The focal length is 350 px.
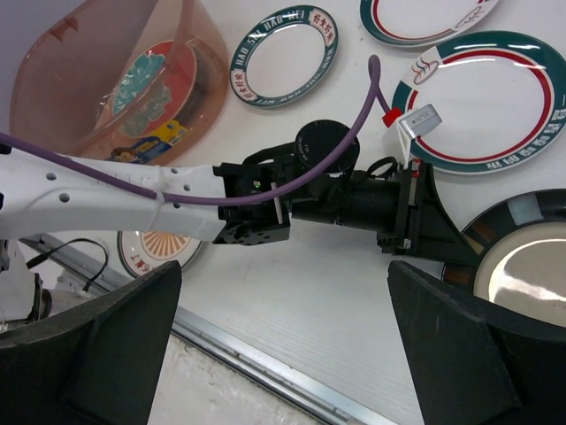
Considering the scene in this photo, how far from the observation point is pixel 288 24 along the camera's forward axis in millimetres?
605

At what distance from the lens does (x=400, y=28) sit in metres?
0.51

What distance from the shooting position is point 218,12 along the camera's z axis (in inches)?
27.91

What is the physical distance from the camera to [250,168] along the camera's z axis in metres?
0.33

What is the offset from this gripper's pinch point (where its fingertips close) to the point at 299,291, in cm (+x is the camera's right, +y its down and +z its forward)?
(1.8, 7.7, 30.8)

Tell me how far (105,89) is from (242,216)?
0.65 m

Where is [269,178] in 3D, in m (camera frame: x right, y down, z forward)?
(-0.018, -0.035, 0.339)

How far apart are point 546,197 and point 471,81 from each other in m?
0.18

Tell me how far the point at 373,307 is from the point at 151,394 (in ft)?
1.09

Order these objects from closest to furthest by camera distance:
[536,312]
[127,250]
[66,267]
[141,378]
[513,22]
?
[141,378], [536,312], [513,22], [127,250], [66,267]

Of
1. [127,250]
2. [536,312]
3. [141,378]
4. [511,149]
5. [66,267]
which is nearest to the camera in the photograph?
[141,378]

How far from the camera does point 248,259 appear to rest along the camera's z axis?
50.3 cm

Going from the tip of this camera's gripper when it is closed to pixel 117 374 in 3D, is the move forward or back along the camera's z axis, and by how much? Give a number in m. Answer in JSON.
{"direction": "back", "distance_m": 0.055}

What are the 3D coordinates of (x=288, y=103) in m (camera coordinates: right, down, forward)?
(0.002, -0.180, 0.560)

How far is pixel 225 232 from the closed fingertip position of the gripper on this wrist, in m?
0.19

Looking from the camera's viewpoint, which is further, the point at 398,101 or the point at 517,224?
the point at 398,101

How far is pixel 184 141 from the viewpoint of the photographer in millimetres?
589

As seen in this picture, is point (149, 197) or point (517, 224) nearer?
point (149, 197)

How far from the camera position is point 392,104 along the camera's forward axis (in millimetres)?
469

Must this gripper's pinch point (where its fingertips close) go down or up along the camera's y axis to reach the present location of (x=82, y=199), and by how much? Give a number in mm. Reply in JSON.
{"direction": "up", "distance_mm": 35}

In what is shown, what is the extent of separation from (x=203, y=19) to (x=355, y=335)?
56.6cm

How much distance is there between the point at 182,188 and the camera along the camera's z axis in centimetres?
30.3

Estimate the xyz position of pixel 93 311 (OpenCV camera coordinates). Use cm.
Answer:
(-5.1, 2.5, 9.1)

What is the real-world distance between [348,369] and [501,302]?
18.2cm

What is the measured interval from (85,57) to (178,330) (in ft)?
1.95

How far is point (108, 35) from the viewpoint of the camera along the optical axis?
2.286 feet

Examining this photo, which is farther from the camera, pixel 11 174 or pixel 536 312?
pixel 536 312
